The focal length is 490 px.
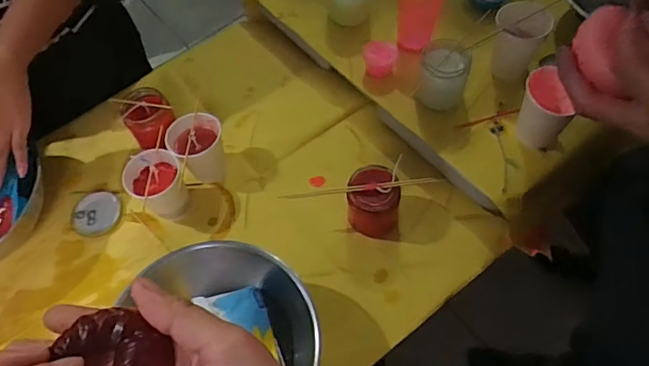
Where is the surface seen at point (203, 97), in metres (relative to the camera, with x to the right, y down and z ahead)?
(-0.196, -0.138, 0.796)

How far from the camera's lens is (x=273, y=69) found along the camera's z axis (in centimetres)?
81.6

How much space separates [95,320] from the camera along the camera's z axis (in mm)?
246

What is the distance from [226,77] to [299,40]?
5.28 inches

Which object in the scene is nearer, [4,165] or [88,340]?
[88,340]

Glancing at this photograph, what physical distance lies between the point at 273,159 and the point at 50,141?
1.164 ft

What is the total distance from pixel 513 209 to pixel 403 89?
23.3cm

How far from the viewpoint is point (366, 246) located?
0.66m

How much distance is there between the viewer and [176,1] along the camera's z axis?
6.833ft

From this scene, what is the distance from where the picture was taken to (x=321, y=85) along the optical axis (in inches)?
31.40

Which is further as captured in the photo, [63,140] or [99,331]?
[63,140]

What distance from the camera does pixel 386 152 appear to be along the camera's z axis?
70.8 cm

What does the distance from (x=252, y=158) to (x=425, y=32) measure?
0.31 meters

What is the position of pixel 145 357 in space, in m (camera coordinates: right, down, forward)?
(-0.088, 0.086, 0.242)

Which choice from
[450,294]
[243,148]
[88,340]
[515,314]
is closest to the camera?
[88,340]

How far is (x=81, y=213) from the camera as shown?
70.7 cm

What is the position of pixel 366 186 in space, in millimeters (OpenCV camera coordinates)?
(51, 4, 605)

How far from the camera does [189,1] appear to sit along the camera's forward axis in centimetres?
210.1

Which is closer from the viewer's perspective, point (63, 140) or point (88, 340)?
point (88, 340)

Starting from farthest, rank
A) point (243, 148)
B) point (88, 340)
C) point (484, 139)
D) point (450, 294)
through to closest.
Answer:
point (243, 148)
point (484, 139)
point (450, 294)
point (88, 340)

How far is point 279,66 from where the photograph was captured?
2.685 ft

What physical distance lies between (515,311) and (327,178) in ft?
1.91

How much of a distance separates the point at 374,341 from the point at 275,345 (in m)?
0.12
